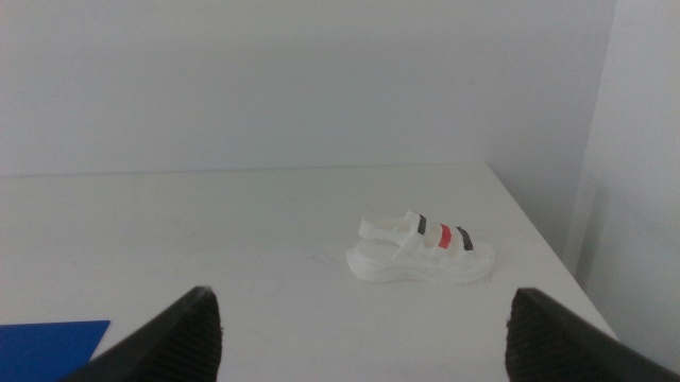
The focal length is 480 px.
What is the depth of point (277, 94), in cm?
62.1
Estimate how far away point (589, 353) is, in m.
0.085
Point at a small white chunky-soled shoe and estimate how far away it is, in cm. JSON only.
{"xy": [407, 249], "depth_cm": 42.0}
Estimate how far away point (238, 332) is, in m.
0.367
